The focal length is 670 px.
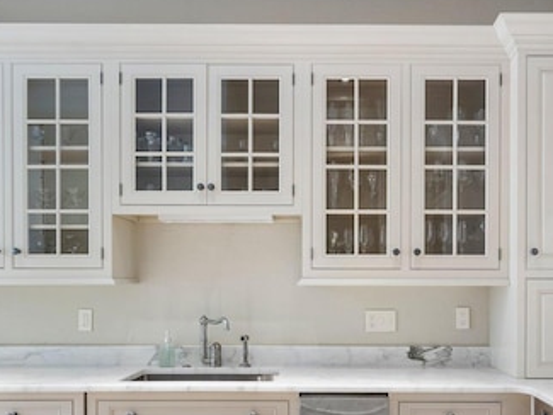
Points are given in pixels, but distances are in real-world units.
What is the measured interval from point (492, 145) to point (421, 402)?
1200 mm

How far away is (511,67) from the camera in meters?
2.99

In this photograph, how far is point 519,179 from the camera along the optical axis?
2.84 meters

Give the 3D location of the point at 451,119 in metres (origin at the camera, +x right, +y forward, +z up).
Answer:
(0.80, 3.04, 0.40)

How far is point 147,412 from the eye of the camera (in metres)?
2.77

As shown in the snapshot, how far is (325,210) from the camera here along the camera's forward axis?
305 centimetres

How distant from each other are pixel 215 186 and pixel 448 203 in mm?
1060

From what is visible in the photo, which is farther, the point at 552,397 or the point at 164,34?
the point at 164,34

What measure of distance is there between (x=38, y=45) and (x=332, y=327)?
1877 millimetres

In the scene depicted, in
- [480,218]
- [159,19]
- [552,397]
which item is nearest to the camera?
[552,397]

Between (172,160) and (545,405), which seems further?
(172,160)

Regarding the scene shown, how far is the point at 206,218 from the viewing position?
3.12 meters

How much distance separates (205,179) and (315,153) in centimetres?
51

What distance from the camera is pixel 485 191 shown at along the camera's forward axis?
9.77ft

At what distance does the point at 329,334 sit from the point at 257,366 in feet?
1.28

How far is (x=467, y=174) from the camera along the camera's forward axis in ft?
9.86

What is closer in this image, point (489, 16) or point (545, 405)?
point (545, 405)

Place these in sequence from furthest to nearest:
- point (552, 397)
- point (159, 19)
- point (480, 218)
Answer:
point (159, 19)
point (480, 218)
point (552, 397)

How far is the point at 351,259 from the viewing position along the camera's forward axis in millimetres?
3015

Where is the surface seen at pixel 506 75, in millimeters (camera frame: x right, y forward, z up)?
(1039, 3016, 592)

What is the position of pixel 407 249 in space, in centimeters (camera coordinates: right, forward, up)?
(60, 299, -19)

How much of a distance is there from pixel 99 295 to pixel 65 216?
1.61 feet

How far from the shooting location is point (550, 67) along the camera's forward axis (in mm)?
2879
